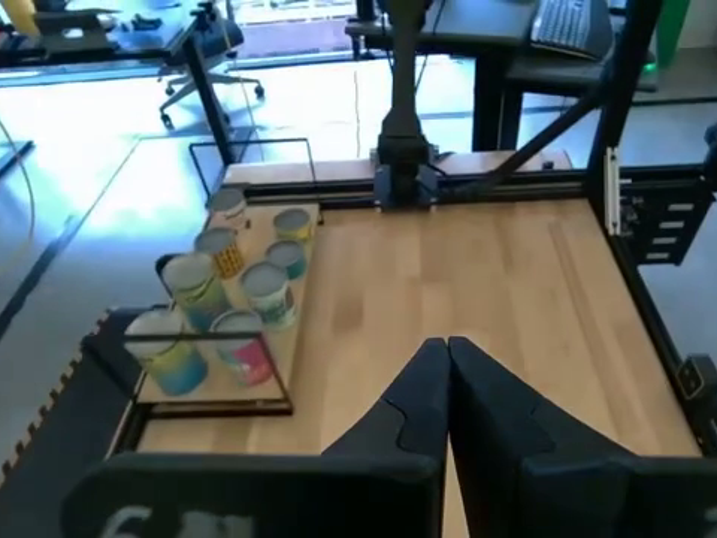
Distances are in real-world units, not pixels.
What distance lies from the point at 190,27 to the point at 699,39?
3.260 meters

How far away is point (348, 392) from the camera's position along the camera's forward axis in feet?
2.202

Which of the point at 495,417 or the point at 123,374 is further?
the point at 123,374

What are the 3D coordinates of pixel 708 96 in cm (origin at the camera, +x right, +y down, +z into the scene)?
(217.9, -107.5, 282.1)

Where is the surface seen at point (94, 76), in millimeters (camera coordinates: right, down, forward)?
(-1903, -1392, 3656)

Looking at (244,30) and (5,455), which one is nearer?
(5,455)

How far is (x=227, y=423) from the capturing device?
2.166 feet

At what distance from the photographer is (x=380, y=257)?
854mm

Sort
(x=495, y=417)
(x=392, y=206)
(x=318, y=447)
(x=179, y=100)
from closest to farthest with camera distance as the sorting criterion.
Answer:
(x=495, y=417) → (x=318, y=447) → (x=392, y=206) → (x=179, y=100)

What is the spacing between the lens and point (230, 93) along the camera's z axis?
323.6cm

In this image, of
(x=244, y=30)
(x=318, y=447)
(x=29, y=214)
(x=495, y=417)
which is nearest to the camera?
(x=495, y=417)

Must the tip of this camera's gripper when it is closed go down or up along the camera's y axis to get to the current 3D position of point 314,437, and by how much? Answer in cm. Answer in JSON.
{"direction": "down", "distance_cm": 19.8}

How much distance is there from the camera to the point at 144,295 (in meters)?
2.061

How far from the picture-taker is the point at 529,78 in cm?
115.8

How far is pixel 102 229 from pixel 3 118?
1.617 m

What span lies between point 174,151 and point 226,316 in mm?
2490

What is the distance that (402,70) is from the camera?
845 millimetres

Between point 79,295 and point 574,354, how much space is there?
2046mm

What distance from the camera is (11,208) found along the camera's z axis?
259.3 centimetres

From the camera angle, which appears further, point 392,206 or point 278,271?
point 392,206

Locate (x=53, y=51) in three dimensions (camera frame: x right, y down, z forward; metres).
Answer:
(-1.133, -0.810, 1.890)

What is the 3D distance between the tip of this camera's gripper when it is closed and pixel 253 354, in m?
0.525

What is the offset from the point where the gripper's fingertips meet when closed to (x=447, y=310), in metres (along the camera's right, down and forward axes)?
(0.122, 0.045, 0.647)

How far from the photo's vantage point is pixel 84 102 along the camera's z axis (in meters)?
3.399

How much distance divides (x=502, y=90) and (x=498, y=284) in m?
0.664

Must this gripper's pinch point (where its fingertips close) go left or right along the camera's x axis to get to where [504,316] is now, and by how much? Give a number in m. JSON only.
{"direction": "right", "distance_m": 0.207}

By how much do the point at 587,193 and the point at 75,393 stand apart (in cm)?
92.7
